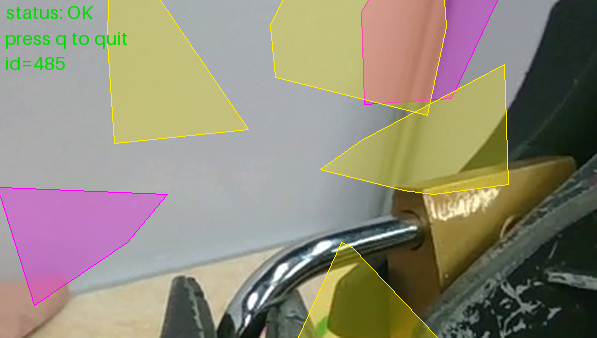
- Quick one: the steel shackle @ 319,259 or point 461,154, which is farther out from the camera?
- Point 461,154
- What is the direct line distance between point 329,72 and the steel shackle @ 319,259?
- 71.2 centimetres
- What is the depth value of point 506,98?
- 85.4 centimetres
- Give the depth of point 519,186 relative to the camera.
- 15.8 centimetres
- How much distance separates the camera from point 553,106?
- 18.8 centimetres
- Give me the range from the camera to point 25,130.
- 62.4 centimetres
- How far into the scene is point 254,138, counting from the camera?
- 80.6 centimetres
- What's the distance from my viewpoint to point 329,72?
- 84.0 centimetres
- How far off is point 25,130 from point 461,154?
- 53.0 centimetres
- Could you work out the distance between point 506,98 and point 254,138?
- 29.8 centimetres
